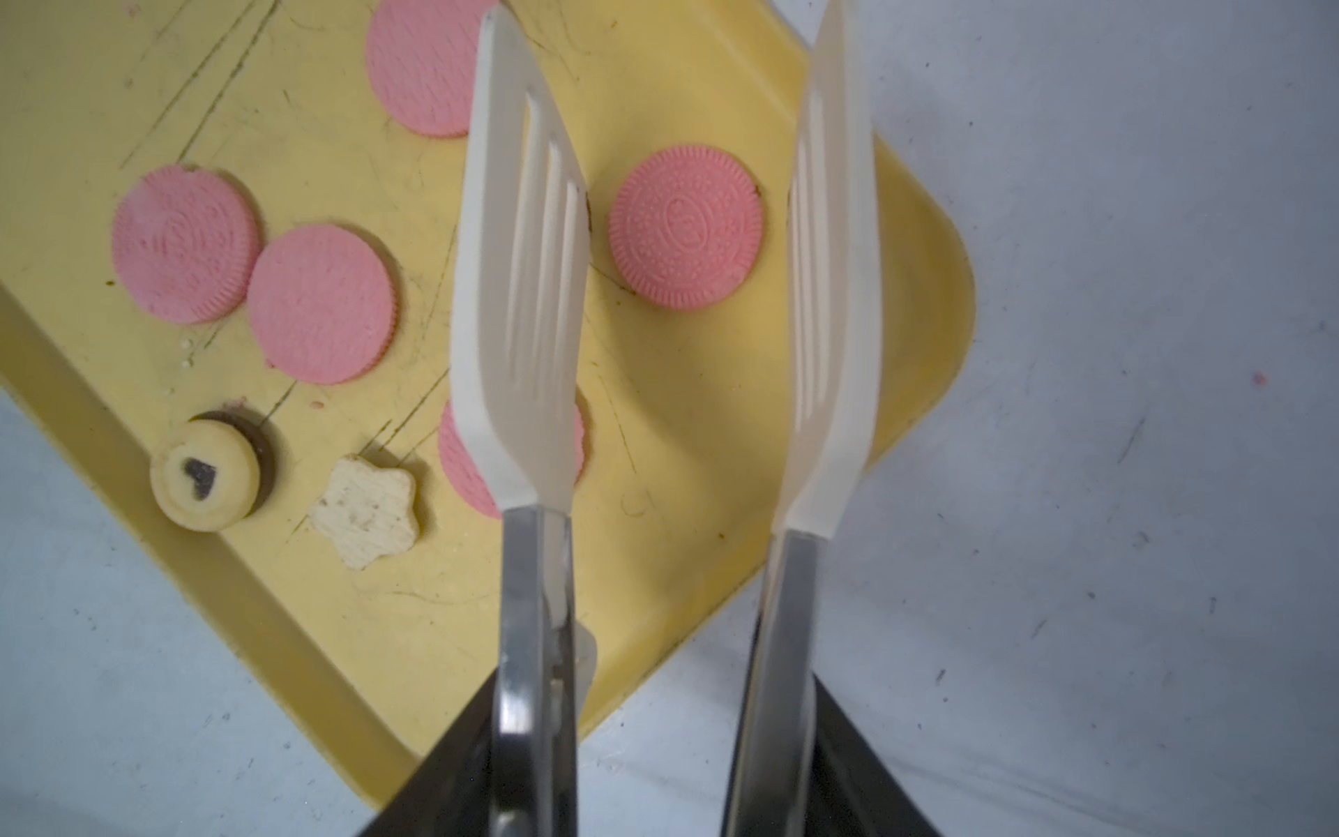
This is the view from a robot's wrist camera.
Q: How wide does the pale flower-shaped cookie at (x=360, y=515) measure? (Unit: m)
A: 0.029 metres
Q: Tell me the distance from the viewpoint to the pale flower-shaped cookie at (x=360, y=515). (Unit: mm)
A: 136 millimetres
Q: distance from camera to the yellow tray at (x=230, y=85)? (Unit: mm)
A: 138 millimetres
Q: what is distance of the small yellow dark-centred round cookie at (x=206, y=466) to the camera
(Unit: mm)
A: 135 millimetres
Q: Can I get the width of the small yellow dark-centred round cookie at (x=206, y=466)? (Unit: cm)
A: 3.1 centimetres
